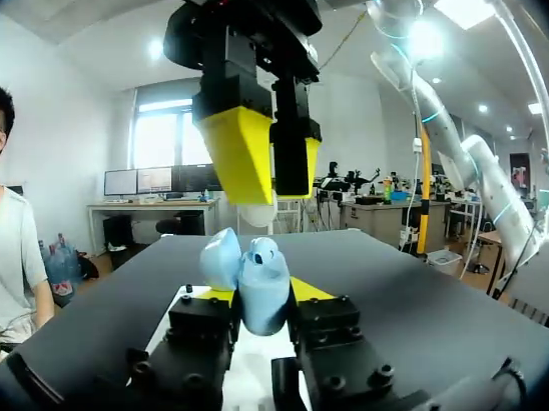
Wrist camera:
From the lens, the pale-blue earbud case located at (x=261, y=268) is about 9 centimetres away.
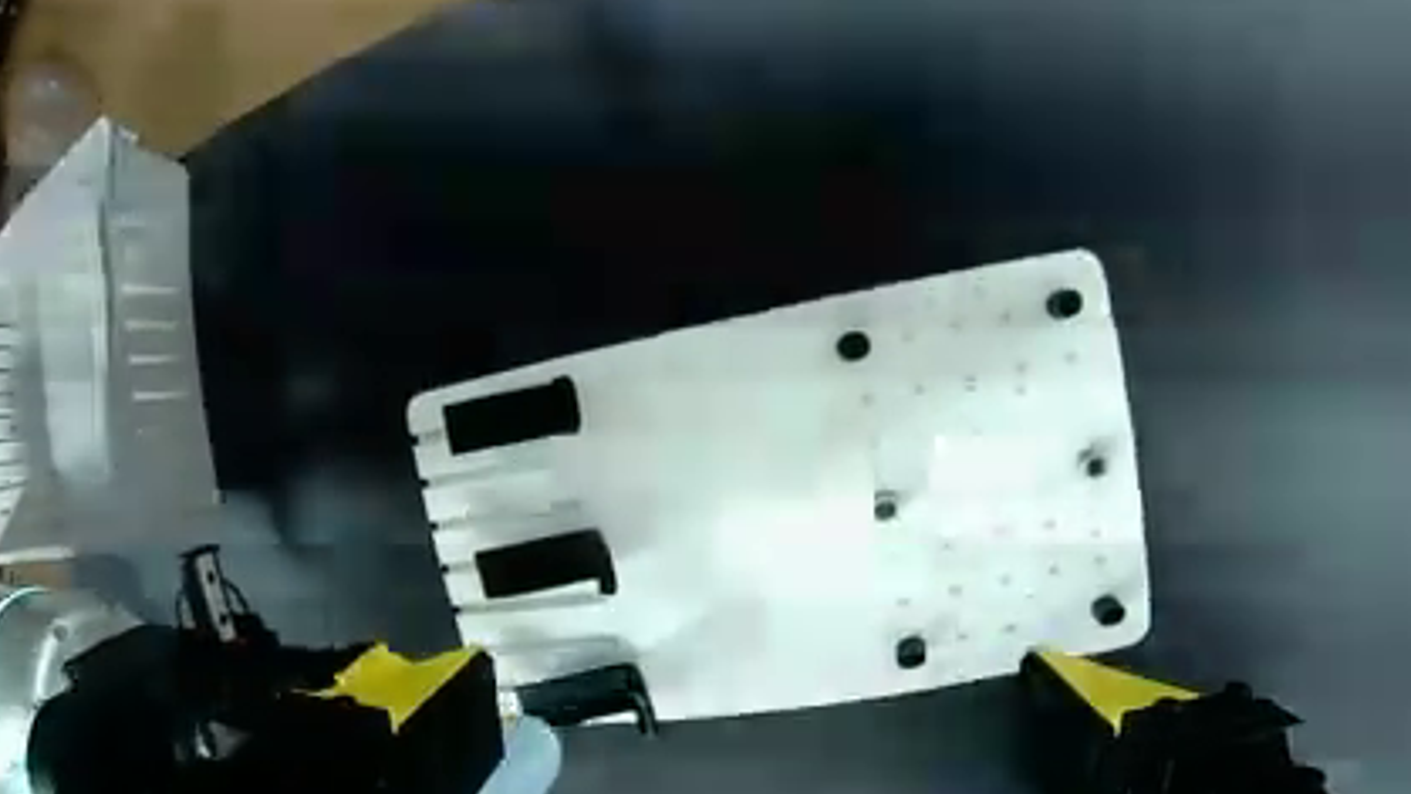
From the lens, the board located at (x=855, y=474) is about 27 centimetres away.
